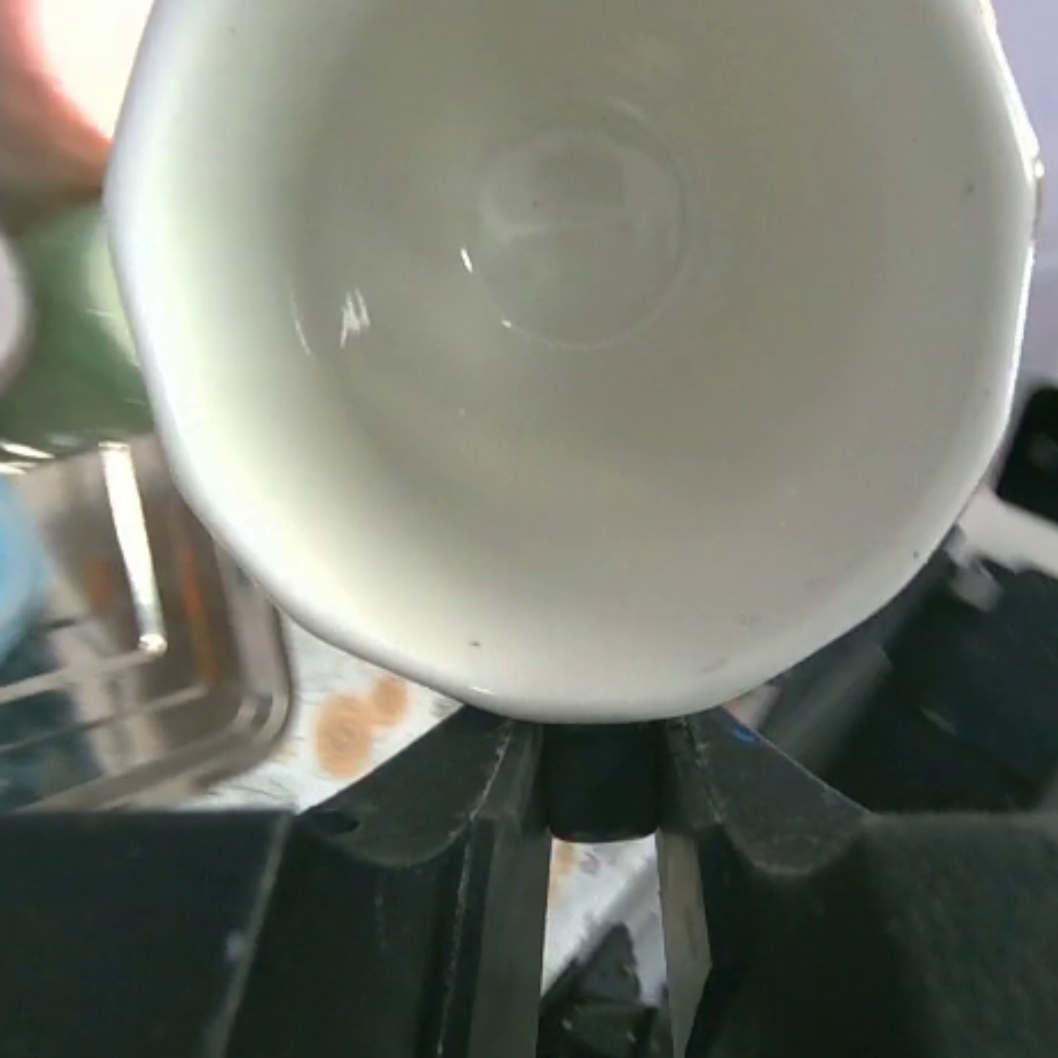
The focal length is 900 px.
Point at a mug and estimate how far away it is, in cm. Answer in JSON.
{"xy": [575, 328], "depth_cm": 11.6}
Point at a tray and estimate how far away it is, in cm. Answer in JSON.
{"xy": [149, 688], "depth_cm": 39.7}
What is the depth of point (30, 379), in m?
0.318
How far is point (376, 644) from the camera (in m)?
0.096
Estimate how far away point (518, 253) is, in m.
0.113
